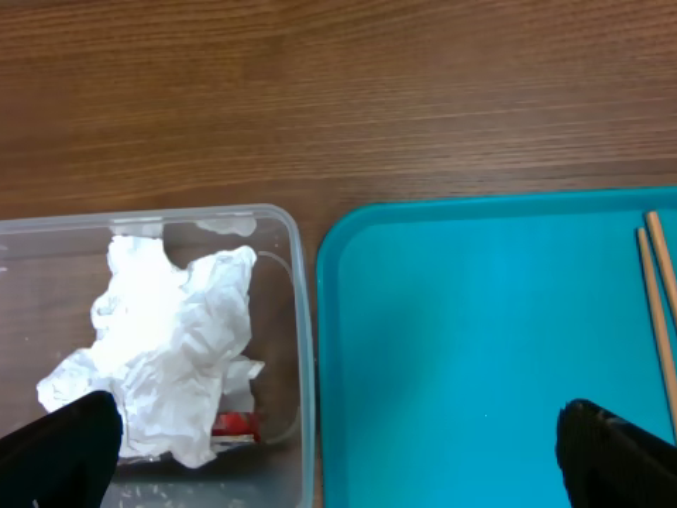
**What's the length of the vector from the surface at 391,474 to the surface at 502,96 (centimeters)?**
About 30.0 cm, straight-line.

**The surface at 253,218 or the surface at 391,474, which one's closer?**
The surface at 253,218 is closer to the camera.

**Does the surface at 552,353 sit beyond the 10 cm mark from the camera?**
Yes.

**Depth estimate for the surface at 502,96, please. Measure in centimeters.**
About 35.4 cm.

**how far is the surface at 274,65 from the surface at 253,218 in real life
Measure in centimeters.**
It's about 16.4 cm.

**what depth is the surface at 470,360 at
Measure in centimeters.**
Close to 34.0 cm.

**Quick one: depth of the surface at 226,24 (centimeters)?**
It's about 38.0 cm away.

